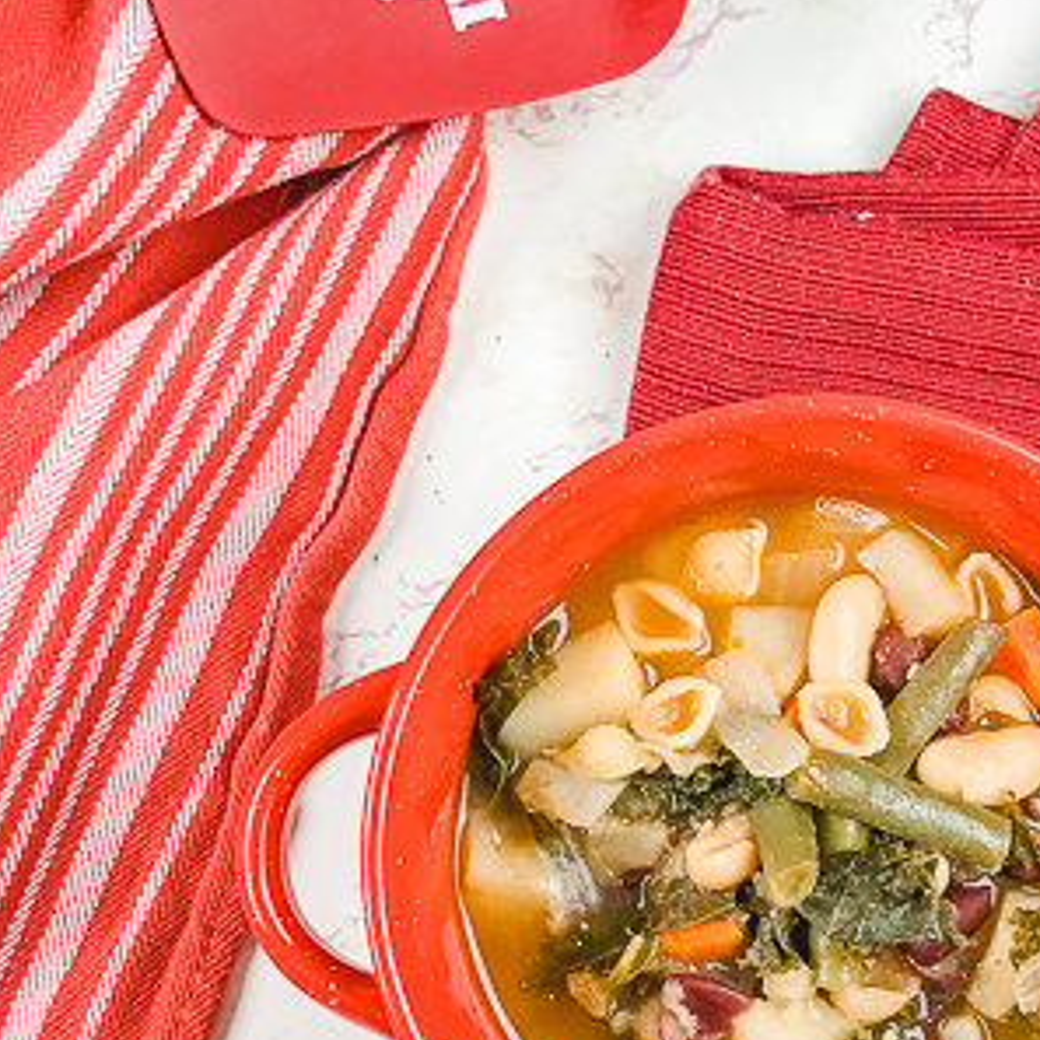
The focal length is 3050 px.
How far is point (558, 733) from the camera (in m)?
0.498
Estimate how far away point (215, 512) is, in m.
0.562
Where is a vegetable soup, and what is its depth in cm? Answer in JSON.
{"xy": [810, 856], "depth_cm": 48.5}
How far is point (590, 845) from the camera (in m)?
0.501
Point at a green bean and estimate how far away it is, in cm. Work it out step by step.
Position in the image: (905, 810)
Edge pixels: (800, 772), (1006, 845)
Apparent size = sqrt((1006 - 800)^2 + (845 - 772)^2) = 219 px
Real size: about 3.5 cm
Depth = focal length * real size / apparent size = 3050 * 3.5 / 219 = 48.7 cm
